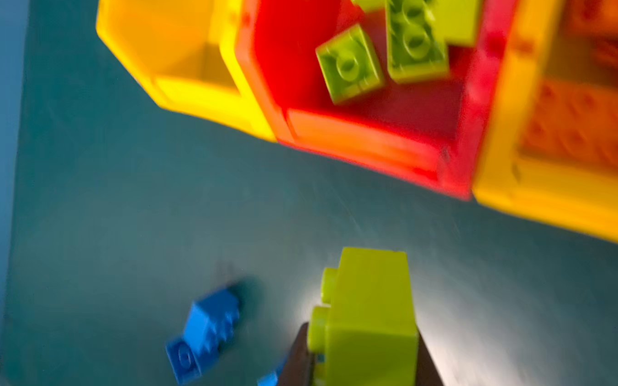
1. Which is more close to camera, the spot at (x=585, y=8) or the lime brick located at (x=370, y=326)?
lime brick located at (x=370, y=326)
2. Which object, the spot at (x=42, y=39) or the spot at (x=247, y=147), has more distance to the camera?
spot at (x=42, y=39)
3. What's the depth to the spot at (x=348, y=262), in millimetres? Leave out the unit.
85
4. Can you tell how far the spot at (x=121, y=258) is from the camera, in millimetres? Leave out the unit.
350
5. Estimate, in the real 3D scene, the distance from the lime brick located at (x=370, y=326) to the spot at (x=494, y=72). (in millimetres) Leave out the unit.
90
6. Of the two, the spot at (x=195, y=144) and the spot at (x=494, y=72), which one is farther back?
spot at (x=195, y=144)
